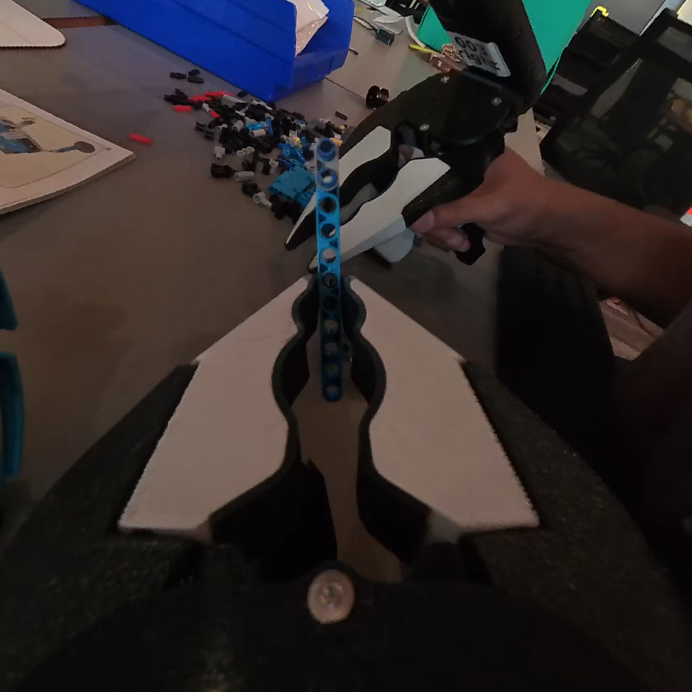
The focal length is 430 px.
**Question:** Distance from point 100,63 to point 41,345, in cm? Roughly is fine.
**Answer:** 35 cm.

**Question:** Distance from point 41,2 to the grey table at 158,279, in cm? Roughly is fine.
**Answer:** 43 cm.

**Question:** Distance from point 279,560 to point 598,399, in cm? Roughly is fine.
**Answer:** 24 cm.

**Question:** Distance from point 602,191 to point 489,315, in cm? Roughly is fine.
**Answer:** 114 cm.

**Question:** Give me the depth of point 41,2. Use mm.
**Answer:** 422 mm.

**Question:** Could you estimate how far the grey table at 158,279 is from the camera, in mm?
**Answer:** 242 mm.

